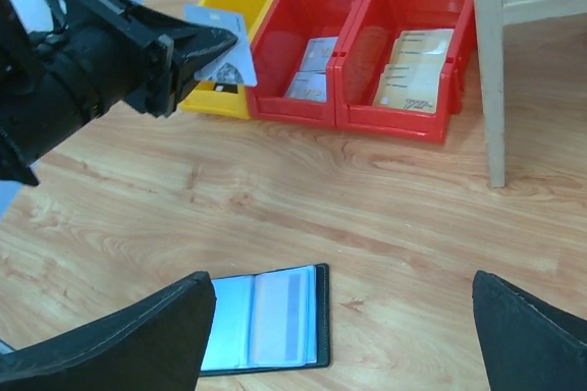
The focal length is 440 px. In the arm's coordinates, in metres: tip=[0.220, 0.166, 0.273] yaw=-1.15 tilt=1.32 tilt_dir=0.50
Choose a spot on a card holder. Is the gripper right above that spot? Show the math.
Card holder: pixel (258, 341)
Where the gripper would land: (434, 375)
Offset right in the picture ≈ -0.169 m
Offset up in the picture ≈ 0.037 m
Picture right, in the arm's axes = (cos(yaw), sin(yaw)) = (cos(-1.15), sin(-1.15)) = (0.408, -0.913)
Picture up, in the arm's axes = (-sin(yaw), cos(yaw)) = (0.913, 0.408)
Move = offset right · picture right + offset up · picture up = -0.169 · (0.408, -0.913) + 0.037 · (0.913, 0.408) = (-0.035, 0.169) m
New position = tip + move = (0.220, 0.166) + (-0.035, 0.169) = (0.185, 0.335) m
Distance to move = √((-0.035)² + 0.169²) = 0.173 m
Lined up (within 0.02 m)? 0.173 ≥ 0.02, so no
